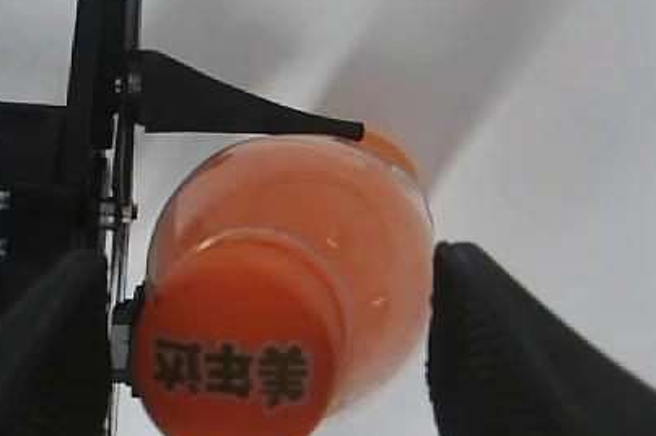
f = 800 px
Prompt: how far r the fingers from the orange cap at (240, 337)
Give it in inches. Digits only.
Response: 0.4

